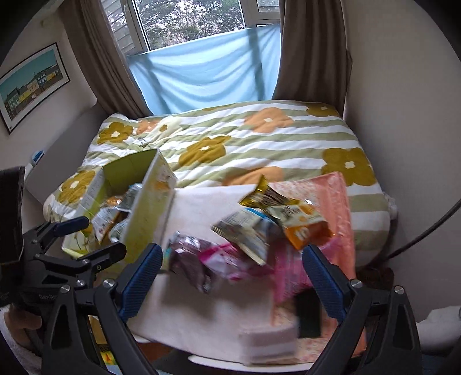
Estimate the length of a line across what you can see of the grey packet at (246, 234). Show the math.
Physical size ≈ 6.9 cm
Edges: (238, 246), (262, 214)
Size in pixels = √((262 - 238)² + (246 - 214)²) = 40 px
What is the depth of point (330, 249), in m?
0.251
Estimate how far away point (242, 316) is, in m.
0.264
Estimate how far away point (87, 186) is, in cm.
81.6
